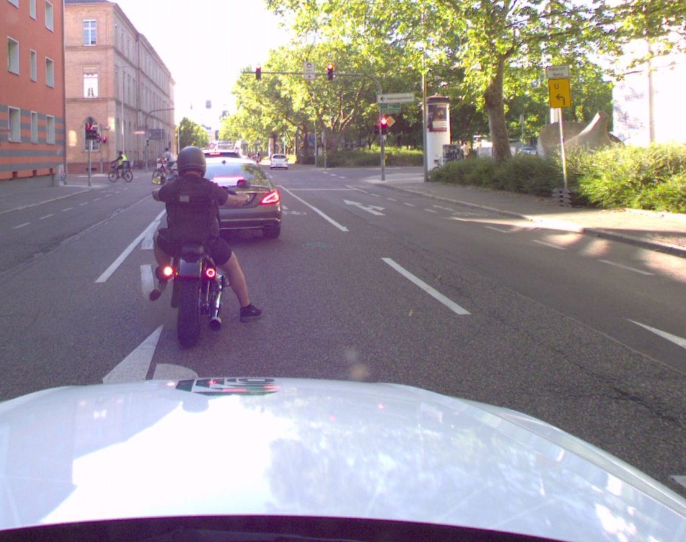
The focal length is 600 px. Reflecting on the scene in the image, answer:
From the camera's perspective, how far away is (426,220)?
14.0 meters

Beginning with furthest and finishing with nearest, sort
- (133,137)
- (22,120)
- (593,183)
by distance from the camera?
1. (133,137)
2. (22,120)
3. (593,183)

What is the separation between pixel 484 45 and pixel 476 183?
515 cm

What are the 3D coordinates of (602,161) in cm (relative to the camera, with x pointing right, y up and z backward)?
(601, 274, -1587)

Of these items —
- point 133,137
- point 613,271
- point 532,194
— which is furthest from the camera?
point 133,137

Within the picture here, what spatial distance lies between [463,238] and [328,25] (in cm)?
1477

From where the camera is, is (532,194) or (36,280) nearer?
(36,280)

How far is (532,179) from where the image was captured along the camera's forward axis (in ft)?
60.9

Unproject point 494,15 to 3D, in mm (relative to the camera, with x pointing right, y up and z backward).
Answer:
(5092, 8695, -20970)

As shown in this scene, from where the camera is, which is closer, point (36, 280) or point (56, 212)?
point (36, 280)

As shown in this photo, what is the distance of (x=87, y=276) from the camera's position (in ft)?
24.1

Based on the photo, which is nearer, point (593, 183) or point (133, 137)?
point (593, 183)

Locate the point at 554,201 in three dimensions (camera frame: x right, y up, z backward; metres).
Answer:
(5.33, 1.95, -17.36)

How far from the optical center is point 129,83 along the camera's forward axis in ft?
170

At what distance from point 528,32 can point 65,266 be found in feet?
61.0

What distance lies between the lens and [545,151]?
18873 mm

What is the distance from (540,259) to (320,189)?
15399mm

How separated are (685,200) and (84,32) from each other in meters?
43.5

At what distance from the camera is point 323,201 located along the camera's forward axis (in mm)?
18796

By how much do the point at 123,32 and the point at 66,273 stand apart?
47821 millimetres

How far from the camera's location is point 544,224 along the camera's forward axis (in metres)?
13.7

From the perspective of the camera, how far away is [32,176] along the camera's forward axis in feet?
80.4

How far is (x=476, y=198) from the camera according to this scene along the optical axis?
19.0m
